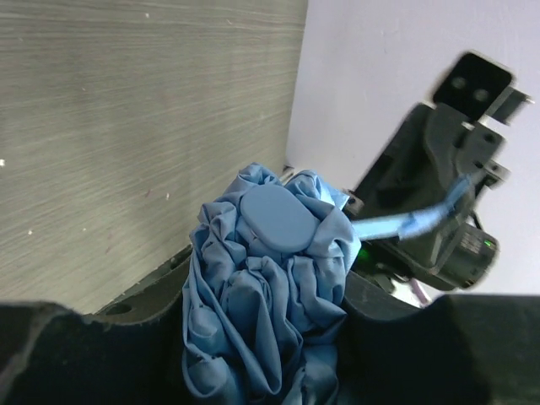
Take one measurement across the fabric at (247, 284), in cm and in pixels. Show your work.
Real size: about 3.9 cm
Edge pixels: (188, 276), (341, 299)
Apparent size = sqrt((341 - 188)^2 + (299 - 276)^2) = 155 px
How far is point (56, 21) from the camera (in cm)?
23.0
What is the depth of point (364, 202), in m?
0.22
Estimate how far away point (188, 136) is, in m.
0.40
